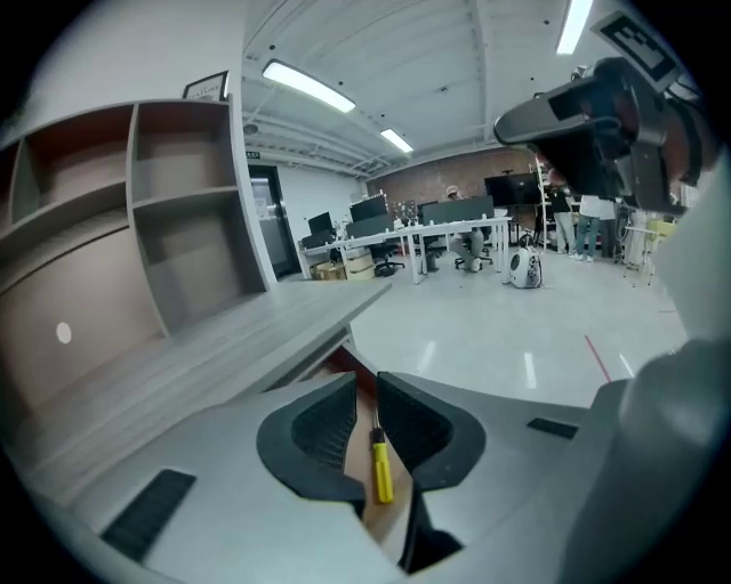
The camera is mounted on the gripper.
depth of pixel (476, 291) (m):
1.81
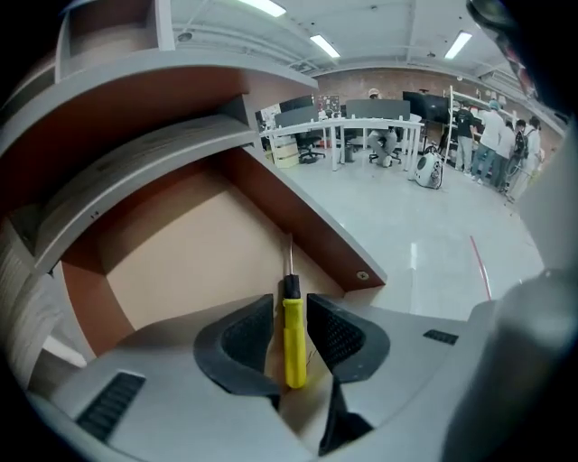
depth of pixel (303, 180) (m):
2.07
